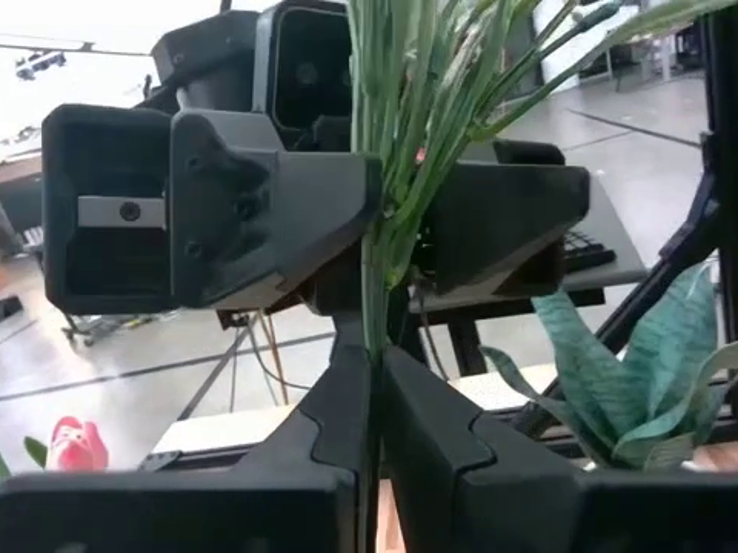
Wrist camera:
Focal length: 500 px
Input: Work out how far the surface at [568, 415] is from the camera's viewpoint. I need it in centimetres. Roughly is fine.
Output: 36 cm
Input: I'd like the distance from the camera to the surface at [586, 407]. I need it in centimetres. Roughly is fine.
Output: 36 cm
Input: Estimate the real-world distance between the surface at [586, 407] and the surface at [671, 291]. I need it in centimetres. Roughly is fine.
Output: 10 cm
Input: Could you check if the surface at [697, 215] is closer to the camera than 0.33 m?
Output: no
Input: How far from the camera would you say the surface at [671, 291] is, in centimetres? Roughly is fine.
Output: 34 cm
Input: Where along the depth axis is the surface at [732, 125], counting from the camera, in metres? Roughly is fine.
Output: 0.37 m
